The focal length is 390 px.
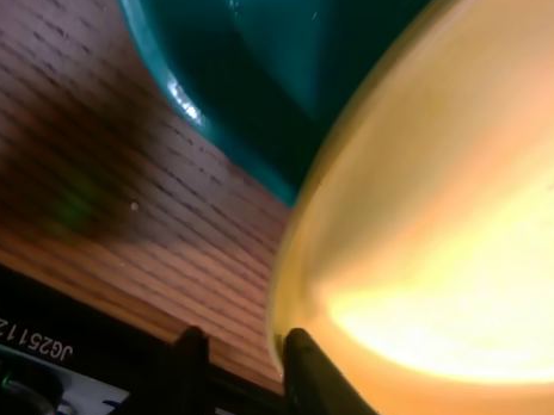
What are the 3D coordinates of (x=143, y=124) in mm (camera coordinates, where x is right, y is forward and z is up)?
(-33, 93, 20)

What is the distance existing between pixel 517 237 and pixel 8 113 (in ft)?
0.424

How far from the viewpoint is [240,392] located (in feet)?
0.622

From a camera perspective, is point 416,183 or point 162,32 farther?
point 416,183

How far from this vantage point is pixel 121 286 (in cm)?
13.7

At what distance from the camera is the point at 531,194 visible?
3.64 inches

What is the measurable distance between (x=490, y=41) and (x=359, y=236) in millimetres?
48

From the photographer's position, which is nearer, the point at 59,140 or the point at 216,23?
the point at 216,23

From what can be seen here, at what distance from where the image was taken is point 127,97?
8.8cm

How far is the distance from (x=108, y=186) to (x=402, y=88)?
79mm

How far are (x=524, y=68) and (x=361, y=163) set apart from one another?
0.110 feet

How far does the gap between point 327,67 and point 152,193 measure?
0.195 feet

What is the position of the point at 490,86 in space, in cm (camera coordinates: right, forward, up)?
(4.0, 7.6, 2.3)

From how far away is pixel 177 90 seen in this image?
0.241 ft

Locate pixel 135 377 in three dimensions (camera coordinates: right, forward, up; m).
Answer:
(-0.056, 0.149, -0.067)

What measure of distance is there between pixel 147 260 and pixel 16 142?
0.054 meters

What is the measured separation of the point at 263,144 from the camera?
82 millimetres

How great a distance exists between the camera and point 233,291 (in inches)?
5.53

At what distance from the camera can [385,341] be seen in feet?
0.406

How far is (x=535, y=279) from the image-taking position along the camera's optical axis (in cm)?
11.1

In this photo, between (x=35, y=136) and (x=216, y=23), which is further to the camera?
(x=35, y=136)
